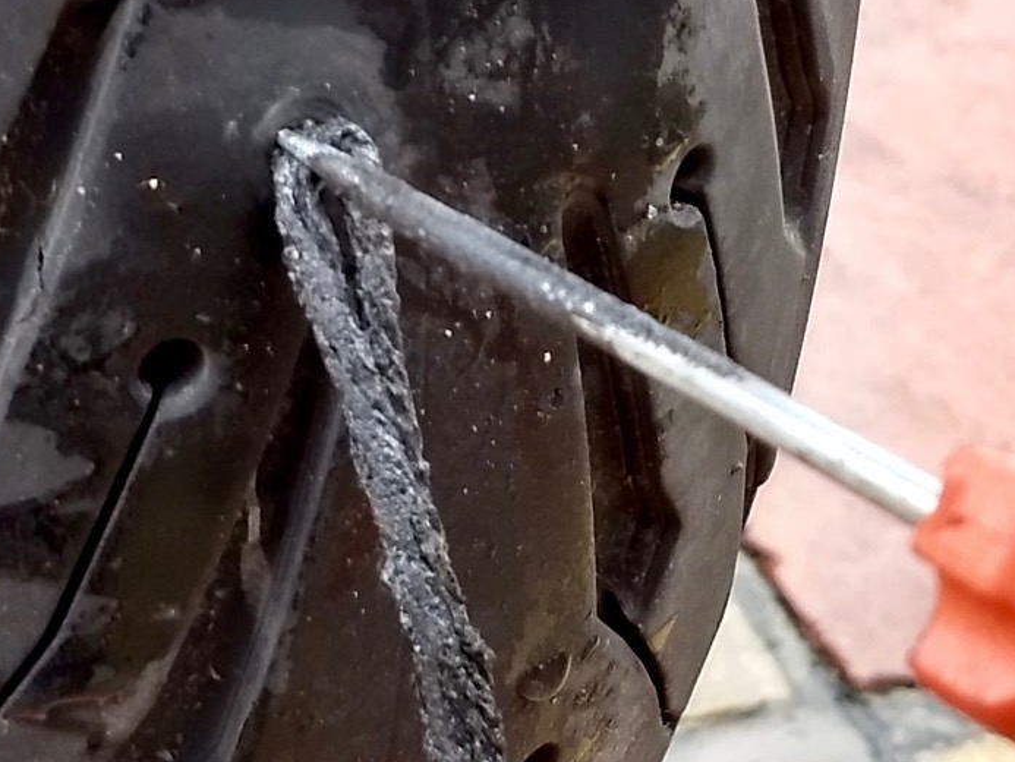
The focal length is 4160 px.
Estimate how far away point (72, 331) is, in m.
0.310
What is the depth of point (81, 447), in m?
0.316
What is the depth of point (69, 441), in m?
0.315
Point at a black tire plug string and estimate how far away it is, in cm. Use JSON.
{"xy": [448, 676], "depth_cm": 31.9}
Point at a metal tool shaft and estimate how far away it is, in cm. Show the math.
Position in the image: (629, 333)
Opposite edges: (280, 141), (933, 507)
Span in the image = sqrt((933 - 280)^2 + (507 - 141)^2) = 749 px
Real span ≈ 5.5 cm
Depth = focal length * real span / span in the image = 4160 * 5.5 / 749 = 30.5 cm
